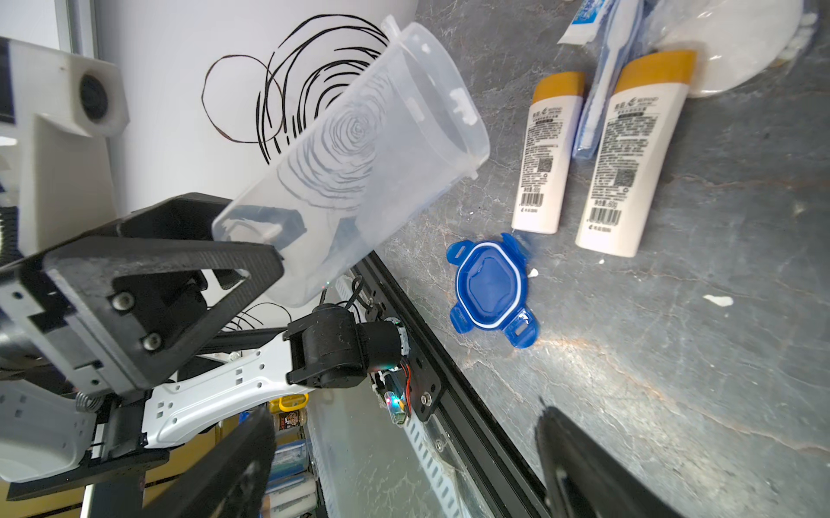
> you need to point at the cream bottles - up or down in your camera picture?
up
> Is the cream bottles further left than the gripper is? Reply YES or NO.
NO
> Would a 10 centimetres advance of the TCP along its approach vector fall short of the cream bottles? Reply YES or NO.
YES
